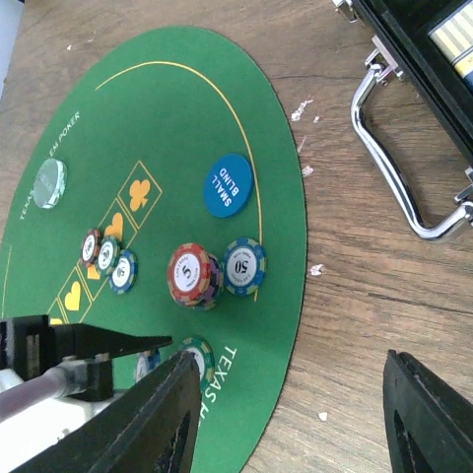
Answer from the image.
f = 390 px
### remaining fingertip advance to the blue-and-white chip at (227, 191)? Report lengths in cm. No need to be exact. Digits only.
20

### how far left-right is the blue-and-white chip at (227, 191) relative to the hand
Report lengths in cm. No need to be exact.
5 to the left

